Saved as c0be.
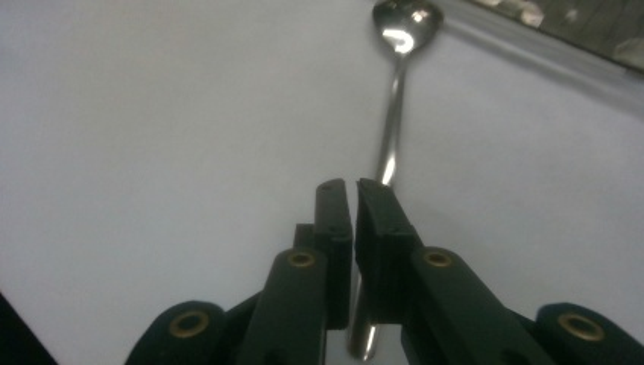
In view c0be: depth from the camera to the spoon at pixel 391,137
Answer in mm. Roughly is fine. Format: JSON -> {"estimate_mm": 147}
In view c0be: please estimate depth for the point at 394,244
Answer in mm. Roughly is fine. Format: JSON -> {"estimate_mm": 72}
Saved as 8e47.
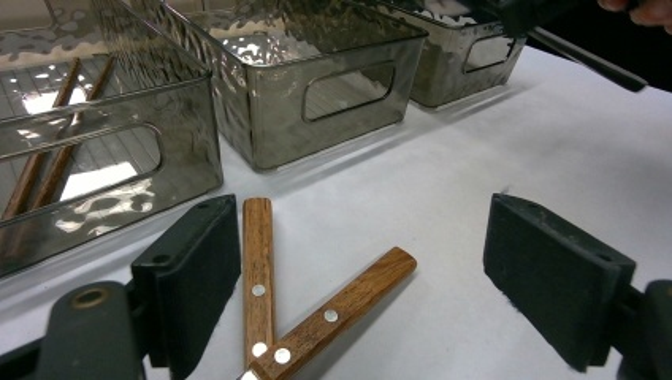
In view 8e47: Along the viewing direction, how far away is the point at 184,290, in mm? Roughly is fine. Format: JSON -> {"estimate_mm": 67}
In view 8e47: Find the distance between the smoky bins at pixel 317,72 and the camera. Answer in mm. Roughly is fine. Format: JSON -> {"estimate_mm": 211}
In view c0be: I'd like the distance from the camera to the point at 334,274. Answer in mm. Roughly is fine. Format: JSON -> {"estimate_mm": 73}
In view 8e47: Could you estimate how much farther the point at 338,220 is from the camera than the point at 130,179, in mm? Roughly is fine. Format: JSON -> {"estimate_mm": 37}
